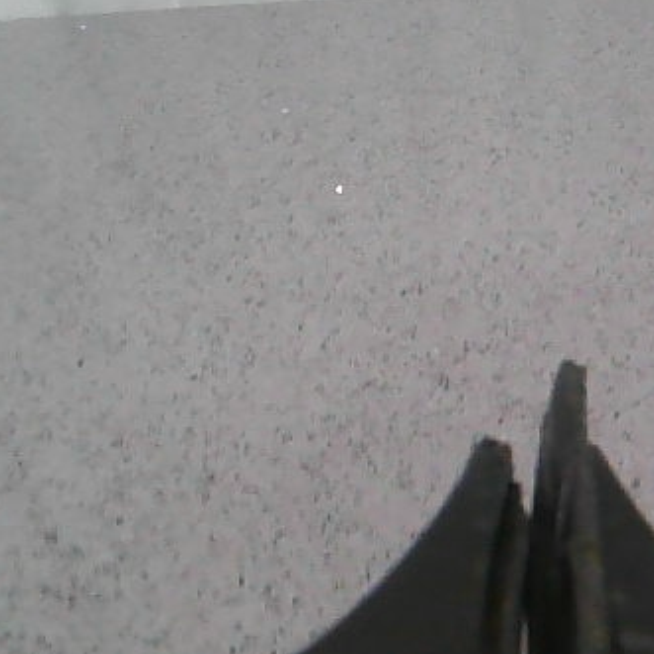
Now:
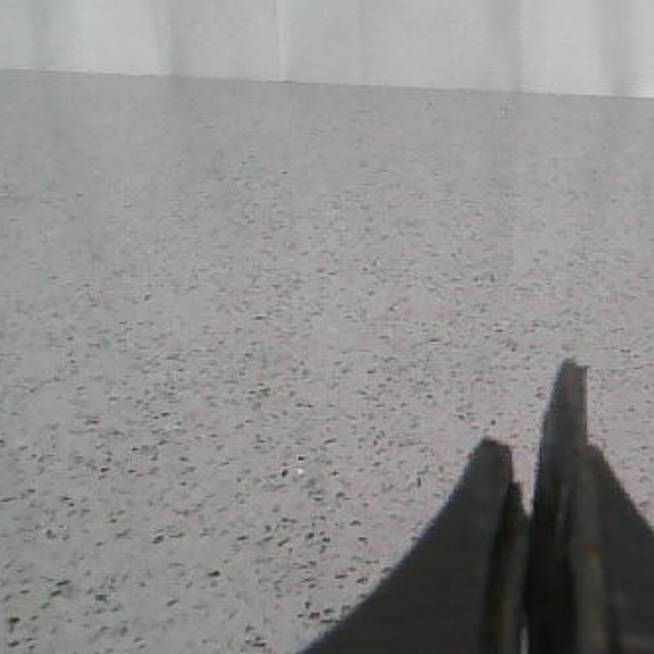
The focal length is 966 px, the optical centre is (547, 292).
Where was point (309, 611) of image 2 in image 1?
out of view
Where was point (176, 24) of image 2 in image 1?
out of view
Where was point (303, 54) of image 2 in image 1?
out of view
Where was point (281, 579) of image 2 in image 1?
out of view
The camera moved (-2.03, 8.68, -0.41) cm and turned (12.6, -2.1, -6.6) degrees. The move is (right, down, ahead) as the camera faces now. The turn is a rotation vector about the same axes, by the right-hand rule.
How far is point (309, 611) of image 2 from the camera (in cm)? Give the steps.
Match in image 1: out of view, so can't triangulate
Depth: about 22.1 cm
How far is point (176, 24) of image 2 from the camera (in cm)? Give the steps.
Match in image 1: out of view, so can't triangulate
Depth: about 72.5 cm
